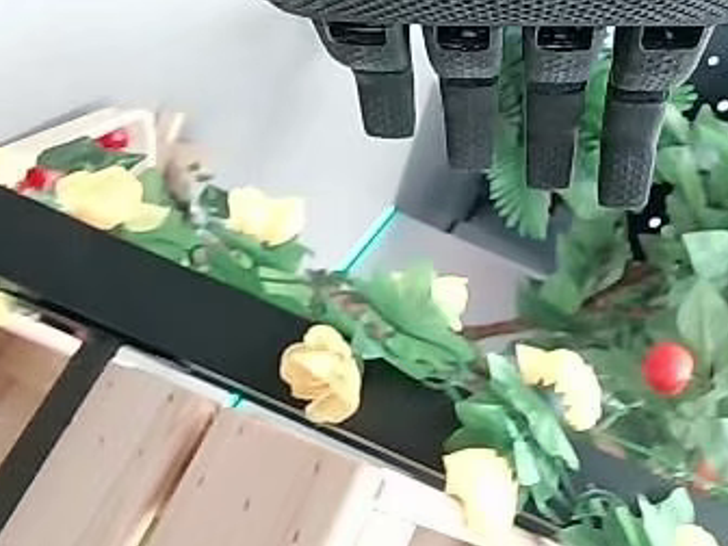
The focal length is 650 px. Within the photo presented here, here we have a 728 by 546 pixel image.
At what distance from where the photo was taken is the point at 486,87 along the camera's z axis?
0.17 metres

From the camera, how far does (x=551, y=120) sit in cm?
16.7

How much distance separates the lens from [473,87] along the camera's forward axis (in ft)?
0.54

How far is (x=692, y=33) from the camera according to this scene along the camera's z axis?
4.18 inches

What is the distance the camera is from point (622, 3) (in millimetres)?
78

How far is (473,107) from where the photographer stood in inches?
6.67

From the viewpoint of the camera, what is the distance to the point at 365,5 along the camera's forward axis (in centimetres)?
8.8

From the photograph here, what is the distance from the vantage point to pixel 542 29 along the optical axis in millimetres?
130
